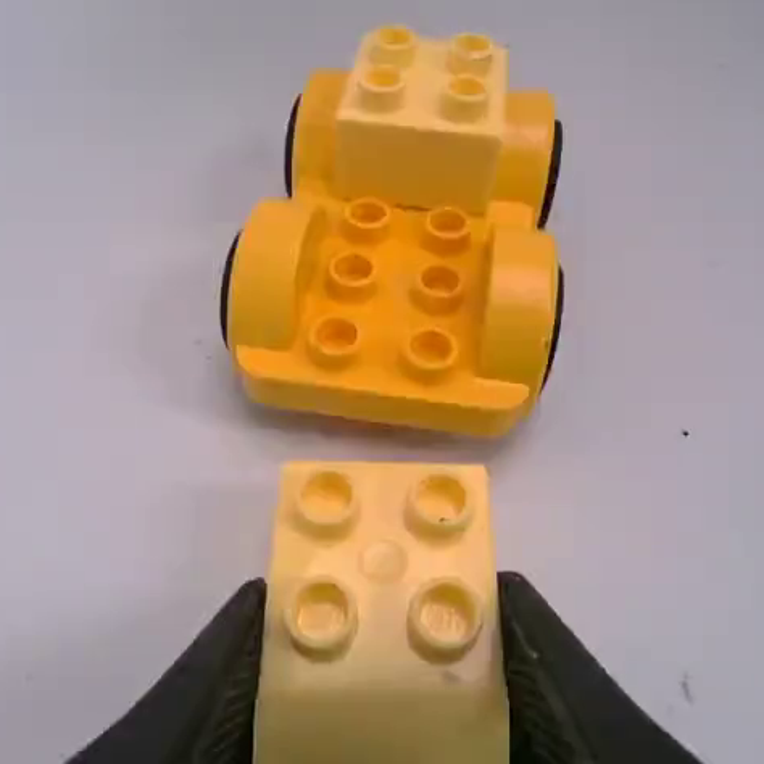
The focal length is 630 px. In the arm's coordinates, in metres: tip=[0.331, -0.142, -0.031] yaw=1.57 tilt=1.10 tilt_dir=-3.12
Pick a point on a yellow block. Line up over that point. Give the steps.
Yellow block: at (384, 660)
Spot straight below the gripper: (384, 611)
Gap right in the picture: about 0.001 m
Gap up in the picture: about -0.010 m
Picture right, in the arm's axes = (cos(yaw), sin(yaw)) = (cos(1.57), sin(1.57)) = (0.001, 1.000)
Picture up, in the arm's axes = (-sin(yaw), cos(yaw)) = (-1.000, 0.001)
Move = gap right * picture right + gap up * picture up = 0.001 * (0.001, 1.000) + (-0.010) * (-1.000, 0.001) = (0.010, 0.001) m
Target = tip + move = (0.331, -0.142) + (0.010, 0.001) = (0.341, -0.141) m
Length of the move = sqrt(0.010^2 + 0.001^2) = 0.010 m
Lined up to begin with (within 0.02 m)? 0.010 < 0.02, so yes
